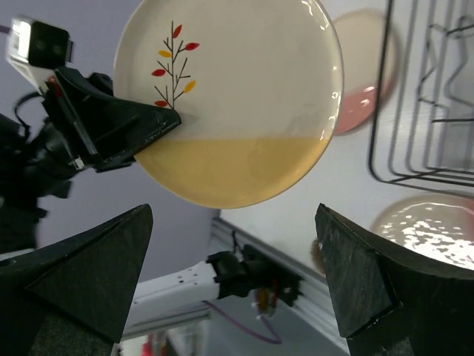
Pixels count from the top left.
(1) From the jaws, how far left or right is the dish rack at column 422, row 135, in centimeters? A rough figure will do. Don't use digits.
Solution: right twenty-five centimetres
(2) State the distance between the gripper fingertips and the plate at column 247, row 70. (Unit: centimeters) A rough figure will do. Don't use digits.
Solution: fourteen centimetres
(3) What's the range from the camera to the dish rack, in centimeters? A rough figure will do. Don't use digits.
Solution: forty centimetres
